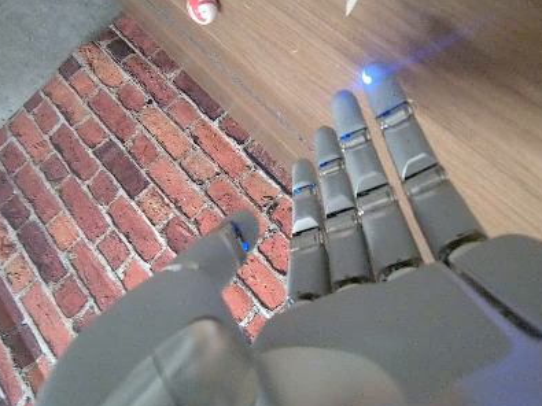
Which would the camera see as farther away: the spot at pixel column 221, row 93 or the ball at pixel column 203, row 4?
(A) the ball at pixel column 203, row 4
(B) the spot at pixel column 221, row 93
B
So how far away from us is the spot at pixel column 89, row 217 in this picture?
(A) 81.2 centimetres
(B) 39.9 centimetres
A
So how far away from us is the spot at pixel column 93, row 44 in this picture?
(A) 201.0 centimetres
(B) 99.1 centimetres
B
